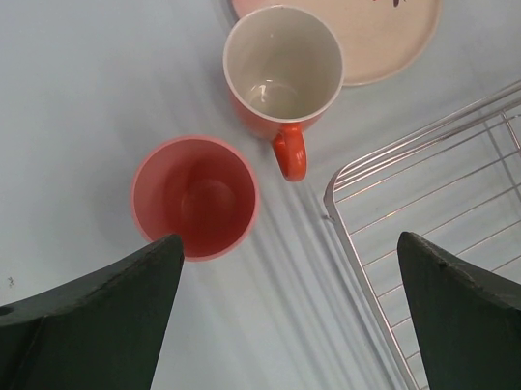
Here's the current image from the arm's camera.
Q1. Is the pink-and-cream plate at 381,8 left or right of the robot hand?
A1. right

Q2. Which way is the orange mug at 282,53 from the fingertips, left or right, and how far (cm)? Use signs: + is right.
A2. -0.6

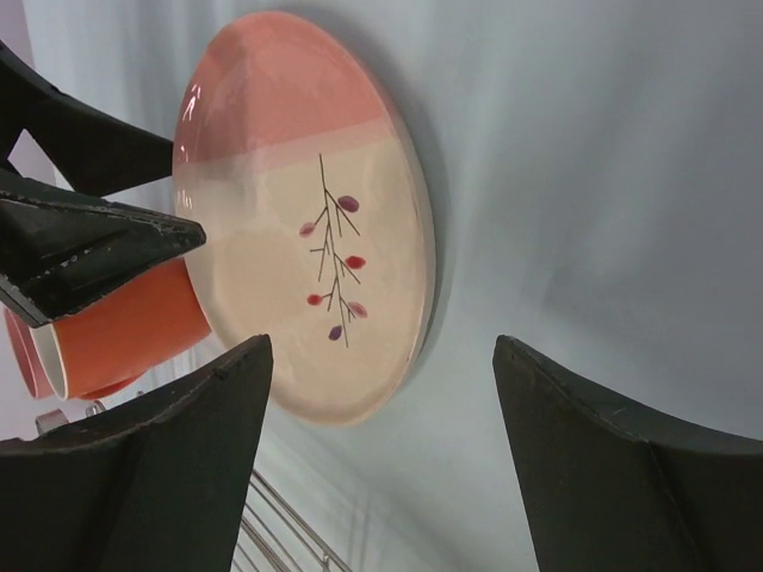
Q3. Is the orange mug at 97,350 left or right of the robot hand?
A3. left

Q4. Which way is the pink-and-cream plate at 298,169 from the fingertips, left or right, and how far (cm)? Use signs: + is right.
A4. -4.2

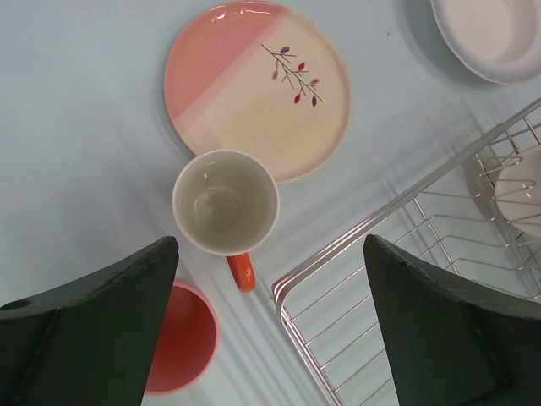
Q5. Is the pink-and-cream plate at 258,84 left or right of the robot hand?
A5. left

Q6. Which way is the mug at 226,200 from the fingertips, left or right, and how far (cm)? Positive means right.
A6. -4.7

